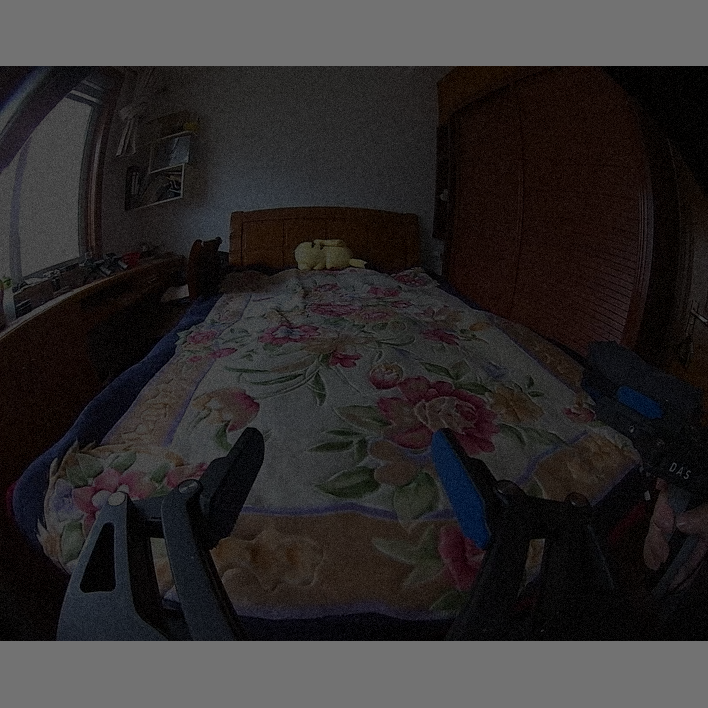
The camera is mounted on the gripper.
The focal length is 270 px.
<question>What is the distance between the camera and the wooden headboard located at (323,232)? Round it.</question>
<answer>181 centimeters.</answer>
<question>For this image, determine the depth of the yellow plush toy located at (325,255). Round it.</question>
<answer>165 centimeters.</answer>
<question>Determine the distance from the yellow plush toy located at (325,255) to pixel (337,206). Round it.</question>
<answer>49 centimeters.</answer>
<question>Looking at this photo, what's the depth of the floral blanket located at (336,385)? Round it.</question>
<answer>61 centimeters.</answer>
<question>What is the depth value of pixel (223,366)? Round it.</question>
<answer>66 centimeters.</answer>
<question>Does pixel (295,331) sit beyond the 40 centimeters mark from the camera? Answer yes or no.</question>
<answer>Yes.</answer>
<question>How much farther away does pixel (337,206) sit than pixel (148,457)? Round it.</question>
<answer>142 centimeters.</answer>
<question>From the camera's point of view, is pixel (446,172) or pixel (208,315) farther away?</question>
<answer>Pixel (446,172).</answer>
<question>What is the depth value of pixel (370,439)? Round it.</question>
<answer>46 centimeters.</answer>
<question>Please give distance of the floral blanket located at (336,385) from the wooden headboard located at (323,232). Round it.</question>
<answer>157 centimeters.</answer>
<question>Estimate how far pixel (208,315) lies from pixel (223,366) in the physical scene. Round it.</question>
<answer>50 centimeters.</answer>
